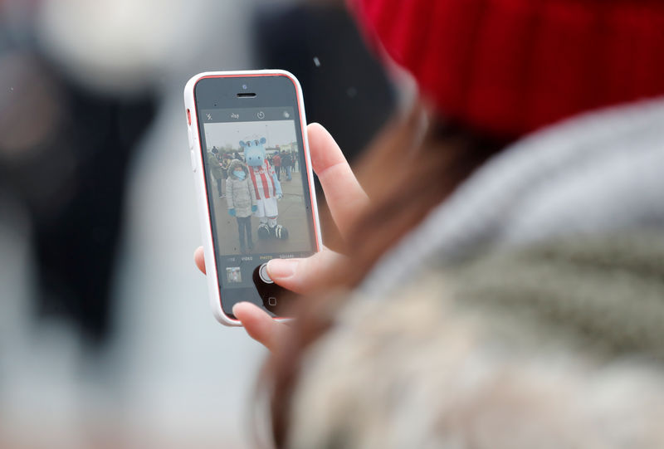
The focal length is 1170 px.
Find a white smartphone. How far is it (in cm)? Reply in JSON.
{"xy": [249, 182], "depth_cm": 58.5}
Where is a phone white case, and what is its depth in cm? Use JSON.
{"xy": [204, 192], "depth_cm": 57.1}
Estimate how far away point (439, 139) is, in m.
0.349
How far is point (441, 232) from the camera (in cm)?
32.4
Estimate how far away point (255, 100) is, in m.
0.610
